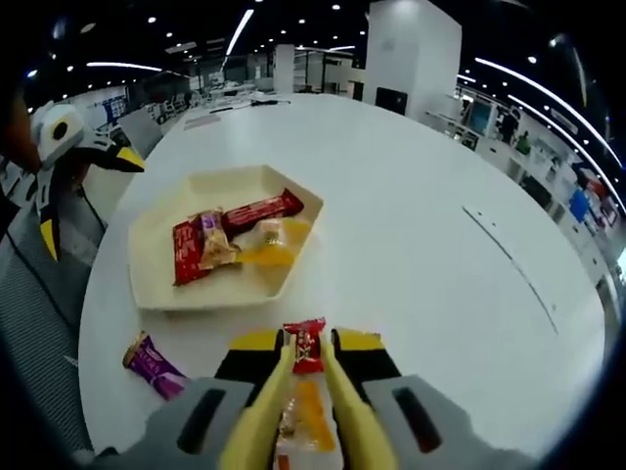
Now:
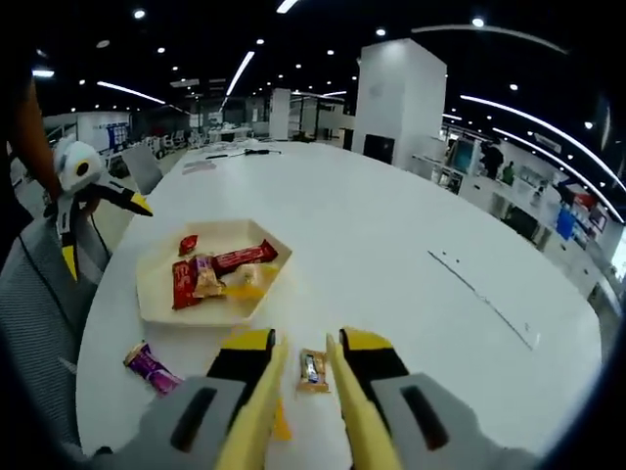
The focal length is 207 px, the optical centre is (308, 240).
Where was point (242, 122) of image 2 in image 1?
[244, 80]
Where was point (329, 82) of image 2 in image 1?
[335, 37]
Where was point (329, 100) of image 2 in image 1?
[336, 54]
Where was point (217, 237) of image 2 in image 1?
[226, 190]
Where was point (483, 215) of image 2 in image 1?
[503, 177]
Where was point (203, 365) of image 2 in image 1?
[214, 359]
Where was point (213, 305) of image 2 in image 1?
[226, 277]
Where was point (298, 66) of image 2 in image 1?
[302, 21]
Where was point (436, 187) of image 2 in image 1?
[457, 144]
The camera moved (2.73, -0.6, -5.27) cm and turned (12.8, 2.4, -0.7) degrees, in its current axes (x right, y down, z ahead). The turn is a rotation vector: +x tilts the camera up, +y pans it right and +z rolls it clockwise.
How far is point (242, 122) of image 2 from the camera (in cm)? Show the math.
Match in image 1: (244, 80)
Lens distortion: too large to triangulate
Depth by eye ~ 545.2 cm
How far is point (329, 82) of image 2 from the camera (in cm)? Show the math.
Match in image 1: (335, 37)
Lens distortion: too large to triangulate
Depth by eye ~ 484.0 cm
